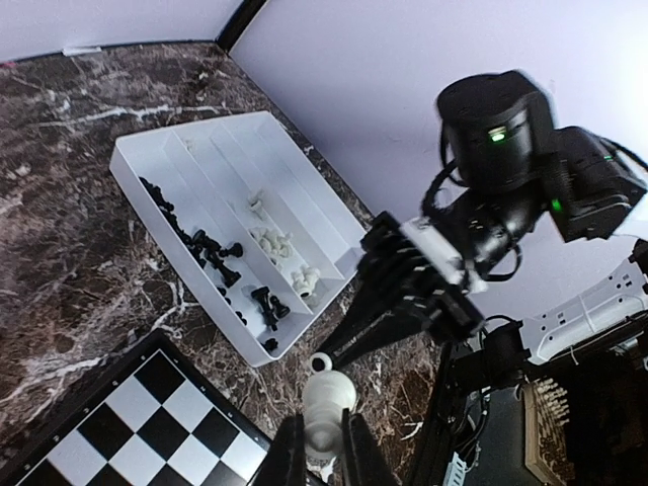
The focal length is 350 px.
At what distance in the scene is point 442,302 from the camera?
7.99 inches

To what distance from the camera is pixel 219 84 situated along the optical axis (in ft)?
1.708

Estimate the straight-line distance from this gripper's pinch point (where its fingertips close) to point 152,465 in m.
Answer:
0.190

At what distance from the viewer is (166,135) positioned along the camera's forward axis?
1.159 ft

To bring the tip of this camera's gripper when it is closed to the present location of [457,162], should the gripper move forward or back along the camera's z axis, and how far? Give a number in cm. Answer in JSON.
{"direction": "forward", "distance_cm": 11.4}

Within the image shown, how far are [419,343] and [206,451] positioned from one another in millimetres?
375

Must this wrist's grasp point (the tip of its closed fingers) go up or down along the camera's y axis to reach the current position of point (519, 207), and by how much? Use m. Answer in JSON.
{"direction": "up", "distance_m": 0.080}

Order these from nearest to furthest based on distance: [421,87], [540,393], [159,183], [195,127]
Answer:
[159,183], [195,127], [421,87], [540,393]

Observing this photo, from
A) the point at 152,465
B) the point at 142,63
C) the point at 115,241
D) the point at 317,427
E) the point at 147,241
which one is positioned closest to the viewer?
the point at 317,427

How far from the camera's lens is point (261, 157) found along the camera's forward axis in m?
0.486

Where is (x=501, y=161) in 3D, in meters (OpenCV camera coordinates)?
(0.110, -0.049, 0.181)

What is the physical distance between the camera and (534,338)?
40.1 centimetres

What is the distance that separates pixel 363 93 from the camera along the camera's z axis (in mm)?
595

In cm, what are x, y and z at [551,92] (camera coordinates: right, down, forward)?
(39.3, -25.3, 44.8)

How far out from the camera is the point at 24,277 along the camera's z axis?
21.1 centimetres

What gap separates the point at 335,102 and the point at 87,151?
459 millimetres

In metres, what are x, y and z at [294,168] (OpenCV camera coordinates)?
(-0.031, -0.112, 0.503)

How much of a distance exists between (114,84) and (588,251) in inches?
32.90

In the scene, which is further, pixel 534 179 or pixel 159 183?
pixel 159 183

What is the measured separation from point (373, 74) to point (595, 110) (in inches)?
15.99

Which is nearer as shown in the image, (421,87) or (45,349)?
(45,349)

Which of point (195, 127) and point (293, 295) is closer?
point (293, 295)

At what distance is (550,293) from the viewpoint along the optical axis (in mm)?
595

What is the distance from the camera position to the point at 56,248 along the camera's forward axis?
0.241 m

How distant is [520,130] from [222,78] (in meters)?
0.507

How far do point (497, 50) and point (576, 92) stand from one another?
6.06 inches

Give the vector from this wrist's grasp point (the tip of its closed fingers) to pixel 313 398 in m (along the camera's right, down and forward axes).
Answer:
(-0.003, -0.004, 0.013)
